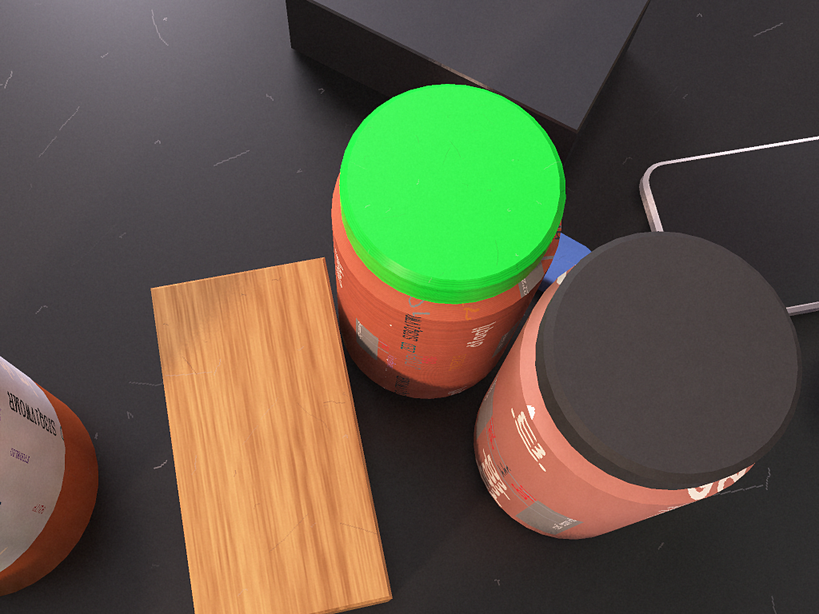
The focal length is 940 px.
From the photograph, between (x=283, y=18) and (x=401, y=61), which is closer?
(x=401, y=61)

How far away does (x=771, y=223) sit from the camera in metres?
0.370

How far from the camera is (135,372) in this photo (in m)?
0.346

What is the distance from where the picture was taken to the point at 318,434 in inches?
11.39

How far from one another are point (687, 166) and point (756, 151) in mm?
30

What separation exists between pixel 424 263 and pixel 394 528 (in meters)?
0.132

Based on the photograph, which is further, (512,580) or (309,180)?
(309,180)

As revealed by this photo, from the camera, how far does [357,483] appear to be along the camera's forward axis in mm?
285

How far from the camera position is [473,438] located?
1.111 feet

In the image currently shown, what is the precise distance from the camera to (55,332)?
0.350 meters

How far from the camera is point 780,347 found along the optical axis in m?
0.225

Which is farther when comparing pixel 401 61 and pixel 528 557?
pixel 401 61

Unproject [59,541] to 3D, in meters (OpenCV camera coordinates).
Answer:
(-0.115, 0.077, 0.309)

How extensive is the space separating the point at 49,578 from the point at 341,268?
6.15 inches

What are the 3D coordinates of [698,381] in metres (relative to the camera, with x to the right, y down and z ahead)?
(0.068, 0.018, 0.221)

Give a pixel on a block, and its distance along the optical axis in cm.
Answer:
[267,445], 28.7 cm

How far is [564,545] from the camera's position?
334mm

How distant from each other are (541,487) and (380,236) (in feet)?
0.286
